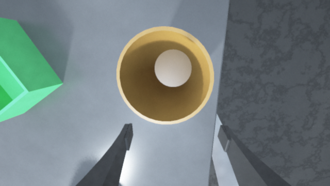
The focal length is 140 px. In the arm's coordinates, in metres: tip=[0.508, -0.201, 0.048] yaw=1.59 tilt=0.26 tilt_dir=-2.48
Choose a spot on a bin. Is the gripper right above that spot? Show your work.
Bin: at (23, 70)
Going straight down, the gripper lands at: (180, 100)
Error right in the picture ≈ -0.221 m
Error up in the picture ≈ 0.023 m
Picture right, in the arm's axes = (cos(yaw), sin(yaw)) = (cos(1.59), sin(1.59)) = (-0.019, 1.000)
Picture up, in the arm's axes = (-sin(yaw), cos(yaw)) = (-1.000, -0.019)
Move = error right * picture right + error up * picture up = -0.221 * (-0.019, 1.000) + 0.023 * (-1.000, -0.019) = (-0.019, -0.221) m
Target = tip + move = (0.508, -0.201) + (-0.019, -0.221) = (0.489, -0.422) m
Distance to move = sqrt((-0.019)^2 + (-0.221)^2) = 0.222 m
Lined up (within 0.02 m)? 0.222 >= 0.02, so no
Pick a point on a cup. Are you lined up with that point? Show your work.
Cup: at (165, 75)
Going straight down, the gripper lands at: (180, 100)
Error right in the picture ≈ -0.026 m
Error up in the picture ≈ 0.020 m
Picture right, in the arm's axes = (cos(yaw), sin(yaw)) = (cos(1.59), sin(1.59)) = (-0.019, 1.000)
Picture up, in the arm's axes = (-sin(yaw), cos(yaw)) = (-1.000, -0.019)
Move = error right * picture right + error up * picture up = -0.026 * (-0.019, 1.000) + 0.020 * (-1.000, -0.019) = (-0.020, -0.026) m
Target = tip + move = (0.508, -0.201) + (-0.020, -0.026) = (0.488, -0.227) m
Distance to move = sqrt((-0.020)^2 + (-0.026)^2) = 0.033 m
Lined up (within 0.02 m)? 0.033 >= 0.02, so no
